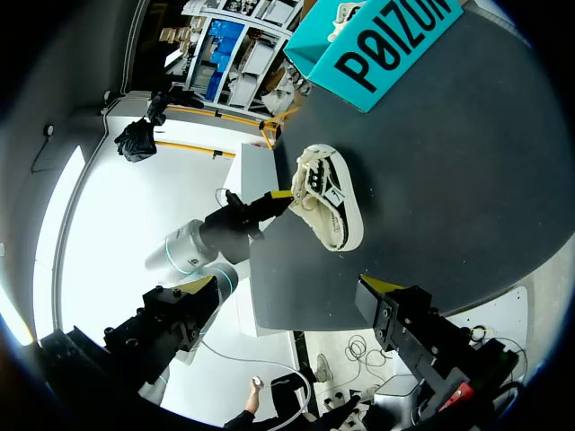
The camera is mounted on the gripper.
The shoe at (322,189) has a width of 5.0 in.
